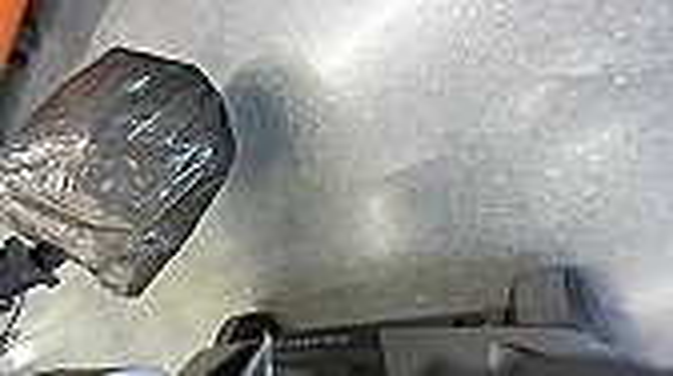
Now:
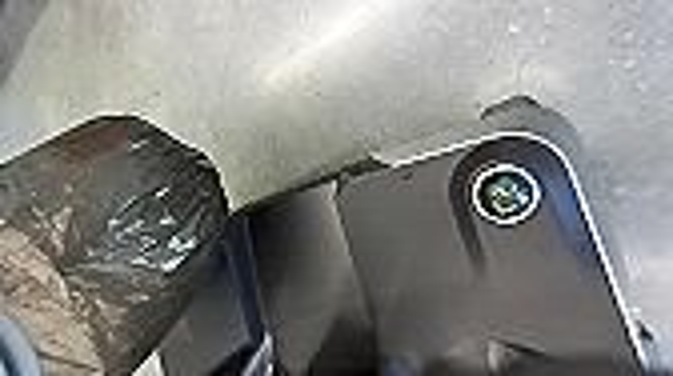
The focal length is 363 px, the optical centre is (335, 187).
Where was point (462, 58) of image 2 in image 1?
[489, 196]
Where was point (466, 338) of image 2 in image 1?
out of view
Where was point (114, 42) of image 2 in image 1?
hidden
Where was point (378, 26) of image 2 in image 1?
[393, 148]
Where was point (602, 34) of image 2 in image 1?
[666, 196]
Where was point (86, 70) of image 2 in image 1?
hidden
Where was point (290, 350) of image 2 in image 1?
out of view
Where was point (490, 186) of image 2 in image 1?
out of view
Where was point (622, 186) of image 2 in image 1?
out of view
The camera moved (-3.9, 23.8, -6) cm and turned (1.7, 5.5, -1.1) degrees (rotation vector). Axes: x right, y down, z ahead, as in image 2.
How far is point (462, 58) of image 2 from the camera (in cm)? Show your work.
Same point in image 1: (489, 196)
Lens distortion: small
With the camera's turn undone = (489, 196) rotated by (-1.7, -5.5, 1.1) degrees = (449, 209)
Disparity in y = 209 - 58 = 151 px
Pixels from centre = 209 - 187 = 22 px
Depth = (focal length * move down - pixels from centre * move ahead) / disparity = (363 * 23.8 - 22 * (-6)) / 151 = (8639.4 - (-132)) / 151 = 8771.4 / 151 = 58.1 cm
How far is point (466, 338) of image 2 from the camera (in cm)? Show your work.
Same point in image 1: out of view, so can't triangulate
Estimated depth: about 35.1 cm
